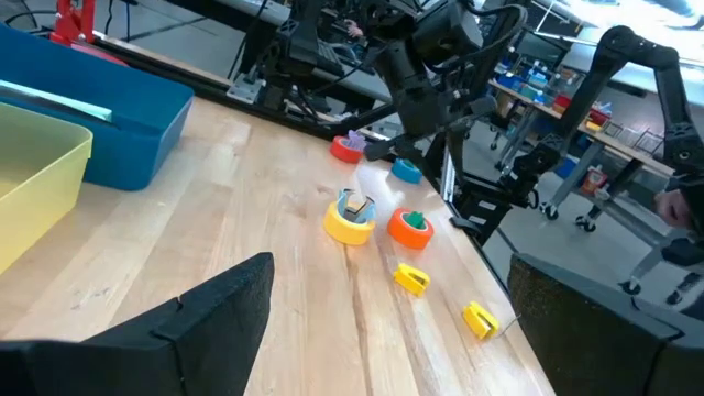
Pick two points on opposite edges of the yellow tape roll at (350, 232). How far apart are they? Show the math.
Physical size ≈ 5.8 cm
Opposite edges: (325, 215), (367, 237)
Size in the image = √((367 − 325)² + (237 − 215)²) = 47 px
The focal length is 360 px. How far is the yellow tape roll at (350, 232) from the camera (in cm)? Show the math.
Distance = focal length × physical size ÷ size in the image = 360 × 5.8 ÷ 47 = 44.4 cm
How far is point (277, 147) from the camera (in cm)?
59.5
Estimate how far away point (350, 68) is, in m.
1.189
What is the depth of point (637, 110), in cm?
332.8
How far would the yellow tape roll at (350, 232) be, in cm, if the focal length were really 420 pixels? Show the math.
Distance = focal length × physical size ÷ size in the image = 420 × 5.8 ÷ 47 = 51.8 cm
